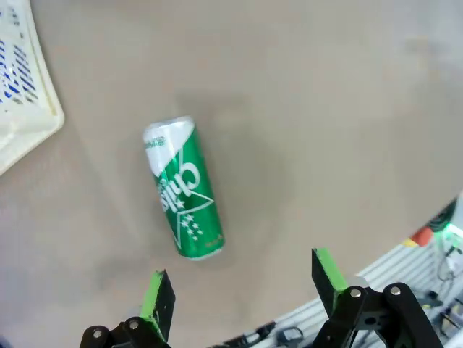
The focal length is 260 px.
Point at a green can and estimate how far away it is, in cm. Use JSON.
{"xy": [182, 188], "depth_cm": 22.6}
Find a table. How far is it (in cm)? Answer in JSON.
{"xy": [326, 130], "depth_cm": 28.8}
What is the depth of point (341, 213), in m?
0.315
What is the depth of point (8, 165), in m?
0.228
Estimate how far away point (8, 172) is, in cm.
23.1
